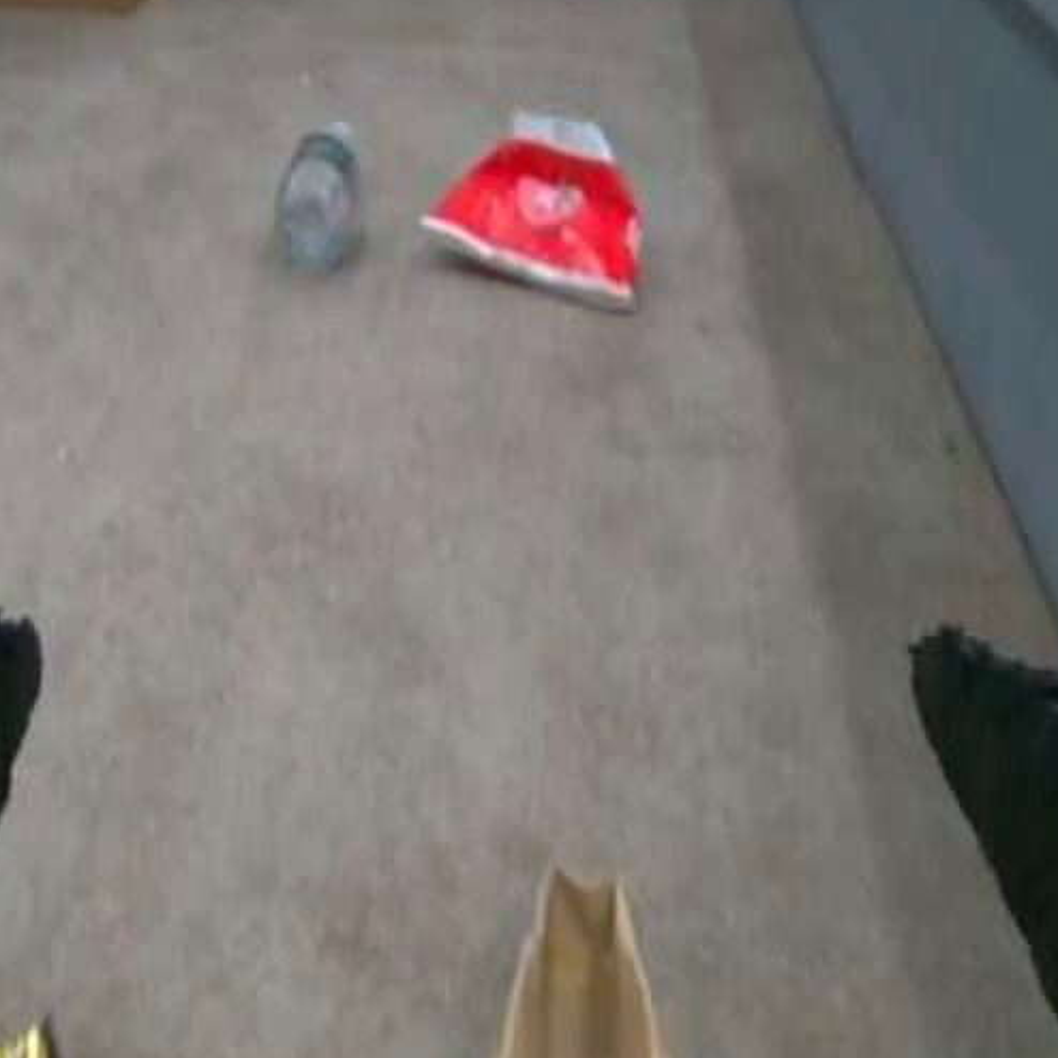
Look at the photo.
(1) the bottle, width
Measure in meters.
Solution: 0.062
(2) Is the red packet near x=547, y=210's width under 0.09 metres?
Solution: No
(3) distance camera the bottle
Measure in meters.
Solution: 0.778
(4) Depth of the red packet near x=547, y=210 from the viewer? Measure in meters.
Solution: 0.786
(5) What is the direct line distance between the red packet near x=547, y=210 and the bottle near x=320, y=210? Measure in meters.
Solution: 0.170
